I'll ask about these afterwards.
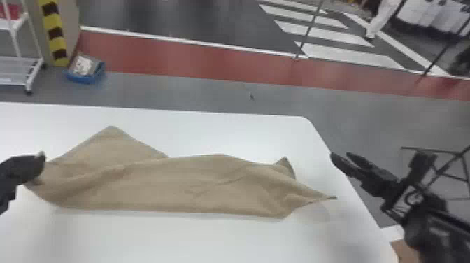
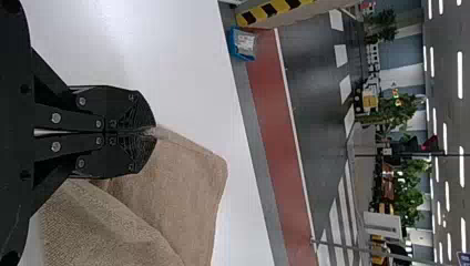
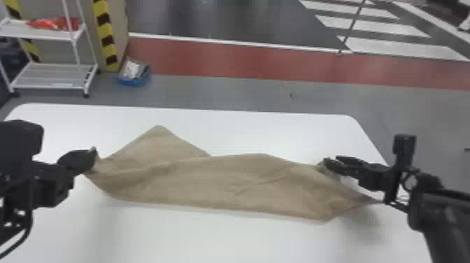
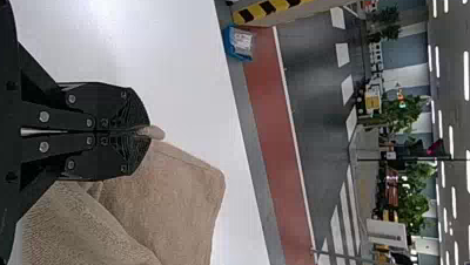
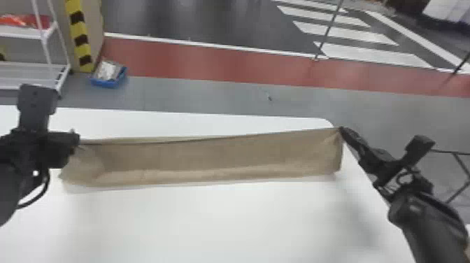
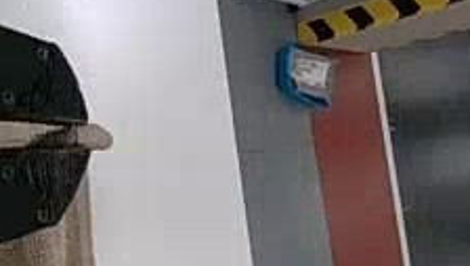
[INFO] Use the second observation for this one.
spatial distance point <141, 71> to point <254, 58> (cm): 181.8
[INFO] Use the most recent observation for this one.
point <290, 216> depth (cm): 188.4
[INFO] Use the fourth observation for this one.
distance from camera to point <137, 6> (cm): 32.8
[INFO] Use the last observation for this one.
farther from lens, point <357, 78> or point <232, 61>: point <357, 78>
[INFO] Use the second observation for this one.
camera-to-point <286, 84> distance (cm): 298.5
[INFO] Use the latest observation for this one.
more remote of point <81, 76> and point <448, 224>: point <448, 224>
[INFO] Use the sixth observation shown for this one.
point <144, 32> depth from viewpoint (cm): 35.0
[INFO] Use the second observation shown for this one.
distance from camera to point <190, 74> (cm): 39.4
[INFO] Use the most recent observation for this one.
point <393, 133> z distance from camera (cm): 291.4
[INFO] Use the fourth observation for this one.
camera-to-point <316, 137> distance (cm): 394.2
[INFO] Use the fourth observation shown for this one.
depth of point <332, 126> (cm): 494.3
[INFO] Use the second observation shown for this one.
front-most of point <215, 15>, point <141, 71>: point <141, 71>
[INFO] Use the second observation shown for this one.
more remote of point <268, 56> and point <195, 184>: point <268, 56>
